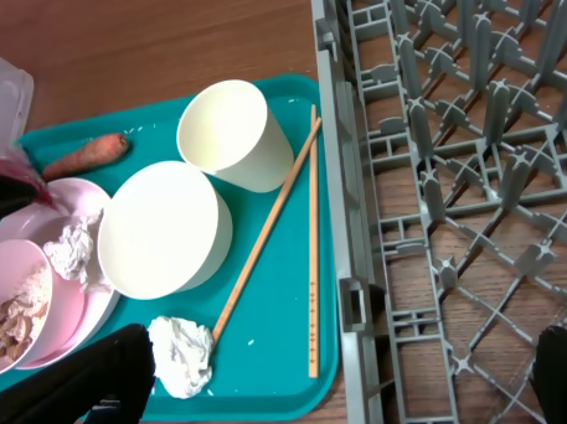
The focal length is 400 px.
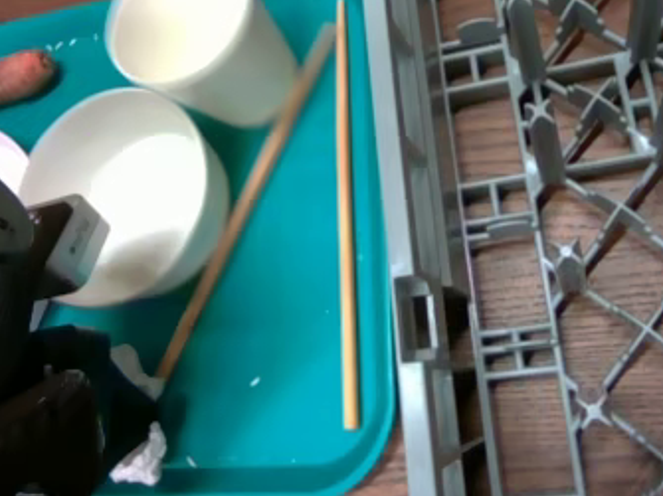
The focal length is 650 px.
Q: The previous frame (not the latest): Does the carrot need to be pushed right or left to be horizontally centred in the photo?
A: right
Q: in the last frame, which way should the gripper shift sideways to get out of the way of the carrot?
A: right
